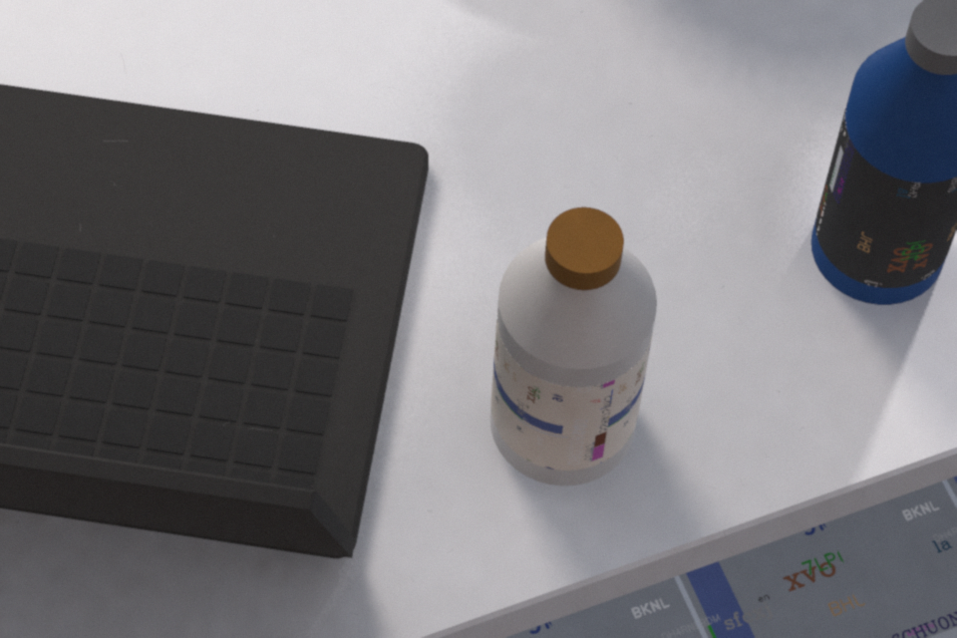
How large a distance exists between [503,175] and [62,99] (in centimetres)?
20.7

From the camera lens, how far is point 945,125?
101.6 cm

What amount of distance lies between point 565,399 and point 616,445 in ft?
0.20

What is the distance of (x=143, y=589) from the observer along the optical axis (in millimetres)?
1046

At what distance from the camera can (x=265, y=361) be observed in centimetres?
108.7

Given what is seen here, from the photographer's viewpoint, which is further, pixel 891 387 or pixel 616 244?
pixel 891 387

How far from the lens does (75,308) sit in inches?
43.22

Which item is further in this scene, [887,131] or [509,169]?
[509,169]

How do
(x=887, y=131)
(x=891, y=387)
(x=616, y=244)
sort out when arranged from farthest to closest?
(x=891, y=387) > (x=887, y=131) > (x=616, y=244)

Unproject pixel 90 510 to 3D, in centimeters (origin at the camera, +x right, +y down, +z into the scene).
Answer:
(-15.7, 7.7, 100.9)

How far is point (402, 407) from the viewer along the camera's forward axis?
1093 mm

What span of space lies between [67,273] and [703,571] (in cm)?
75.7

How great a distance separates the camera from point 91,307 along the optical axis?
43.29 inches

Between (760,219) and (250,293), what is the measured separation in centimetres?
23.6

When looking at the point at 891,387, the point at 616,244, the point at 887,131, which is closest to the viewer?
the point at 616,244

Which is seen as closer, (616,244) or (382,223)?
(616,244)

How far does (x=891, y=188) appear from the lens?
1047mm

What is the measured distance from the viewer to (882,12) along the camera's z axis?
120.8 centimetres

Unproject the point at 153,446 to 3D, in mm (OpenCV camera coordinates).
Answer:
(-139, 54, 1065)

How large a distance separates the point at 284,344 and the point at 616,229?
0.633ft

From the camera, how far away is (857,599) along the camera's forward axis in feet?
5.73

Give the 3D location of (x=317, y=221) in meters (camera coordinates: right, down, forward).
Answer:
(-0.072, -0.044, 1.125)
